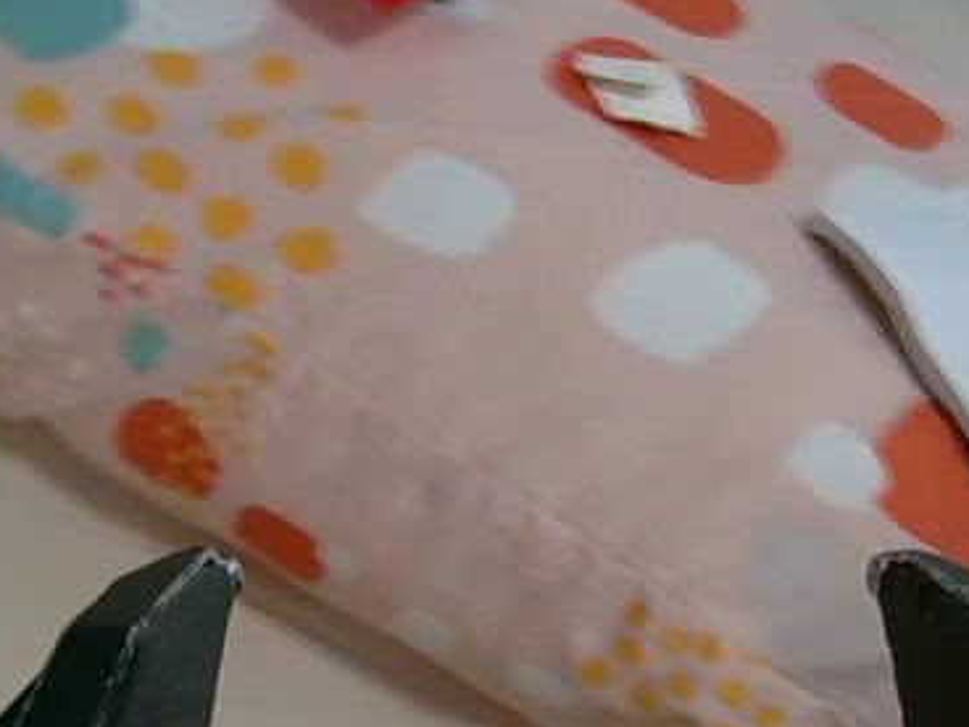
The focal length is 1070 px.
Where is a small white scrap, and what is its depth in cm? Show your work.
Position in the image: (638, 90)
Opposite edges: (585, 80), (693, 102)
Size in the image = √((693 - 585)² + (102 - 80)²) = 110 px
Actual size ≈ 3.6 cm
Depth = focal length · actual size / size in the image = 1070 · 3.6 / 110 = 35.0 cm
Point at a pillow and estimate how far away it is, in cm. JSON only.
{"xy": [509, 362], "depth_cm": 29.0}
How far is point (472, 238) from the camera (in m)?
0.303
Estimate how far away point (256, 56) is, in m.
0.328
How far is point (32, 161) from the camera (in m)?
0.316
